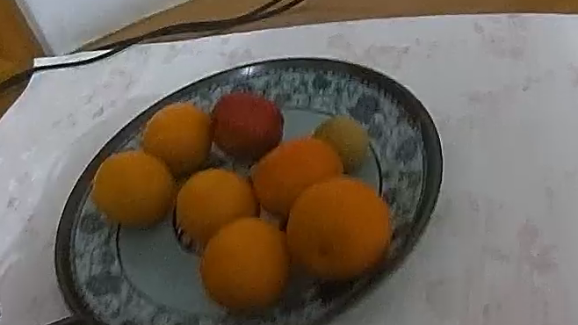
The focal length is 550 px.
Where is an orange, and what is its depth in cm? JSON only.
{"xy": [340, 220], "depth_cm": 17.5}
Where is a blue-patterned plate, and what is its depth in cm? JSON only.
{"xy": [134, 284], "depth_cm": 21.8}
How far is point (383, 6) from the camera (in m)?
0.346
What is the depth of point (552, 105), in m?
0.241
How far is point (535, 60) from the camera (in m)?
0.268
